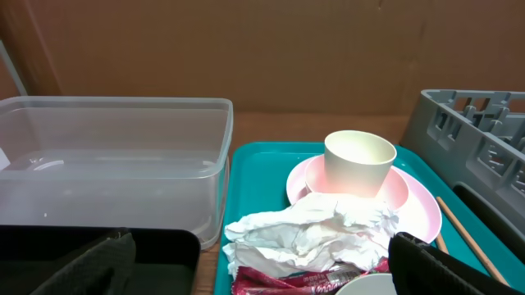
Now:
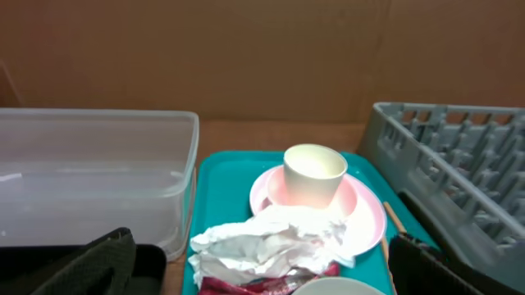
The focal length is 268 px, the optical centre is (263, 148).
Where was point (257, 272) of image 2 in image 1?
[297, 264]
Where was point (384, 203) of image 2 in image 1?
[437, 198]
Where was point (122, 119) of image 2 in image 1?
[157, 106]
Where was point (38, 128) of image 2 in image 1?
[79, 116]
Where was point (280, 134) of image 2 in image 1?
[316, 126]
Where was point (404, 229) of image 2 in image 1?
[463, 228]
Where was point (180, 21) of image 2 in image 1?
[214, 11]
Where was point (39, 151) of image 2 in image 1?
[80, 139]
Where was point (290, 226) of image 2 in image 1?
[336, 214]
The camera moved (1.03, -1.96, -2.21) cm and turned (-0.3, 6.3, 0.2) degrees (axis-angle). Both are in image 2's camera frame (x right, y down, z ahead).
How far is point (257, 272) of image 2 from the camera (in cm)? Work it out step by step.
Same point in image 1: (297, 264)
Lens distortion: small
Corrected for the turn = (297, 264) rotated by (0.3, -6.3, -0.2) degrees = (268, 261)
Shift in x = 268 − 257 = 11 px
Pixels from centre = 268 − 263 = 5 px
Depth = (focal length × move right − pixels from centre × move ahead) / shift = (268 × 1.03 − 5 × (-2.21)) / 11 = (276.04 − (-11.05)) / 11 = 287.09 / 11 = 26.1 cm
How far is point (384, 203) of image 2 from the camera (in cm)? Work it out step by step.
Same point in image 1: (437, 198)
Lens distortion: small
Corrected for the turn = (437, 198) rotated by (0.3, -6.3, -0.2) degrees = (398, 193)
Shift in x = 398 − 384 = 14 px
Pixels from centre = 398 − 263 = 135 px
Depth = (focal length × move right − pixels from centre × move ahead) / shift = (268 × 1.03 − 135 × (-2.21)) / 14 = (276.04 − (-298.35)) / 14 = 574.39 / 14 = 41.0 cm
